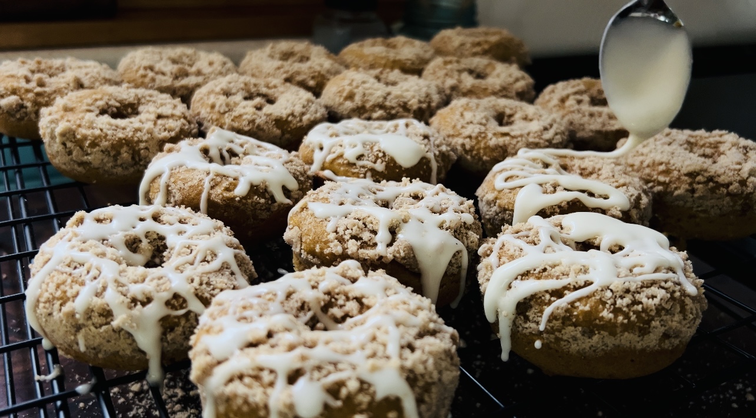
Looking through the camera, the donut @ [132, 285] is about 0.290 metres away.
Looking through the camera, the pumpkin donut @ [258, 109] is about 0.444 metres away.
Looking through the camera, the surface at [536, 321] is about 0.304 metres away.
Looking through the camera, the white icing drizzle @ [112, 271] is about 0.293 metres away.
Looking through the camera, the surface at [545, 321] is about 0.300 metres away.
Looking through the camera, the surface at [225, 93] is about 0.451 metres away.
